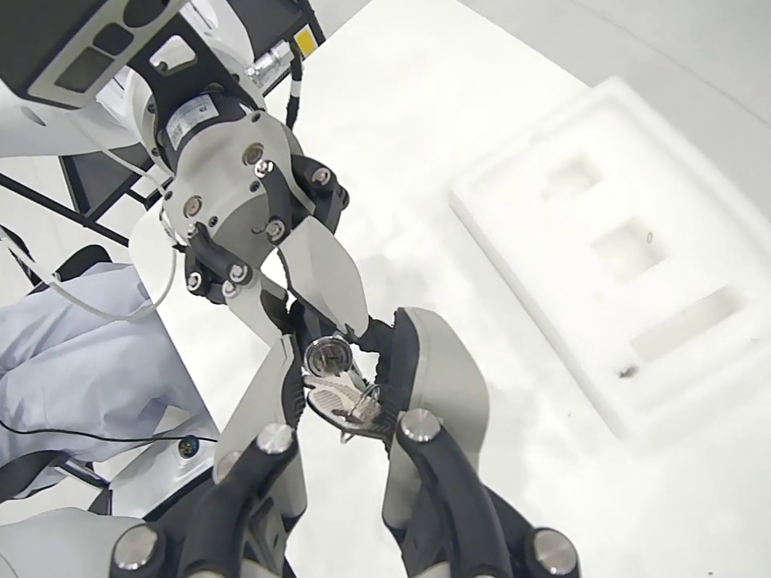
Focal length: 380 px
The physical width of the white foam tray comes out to 0.218 metres.
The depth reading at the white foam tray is 0.338 metres.
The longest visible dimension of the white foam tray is 0.329 metres.
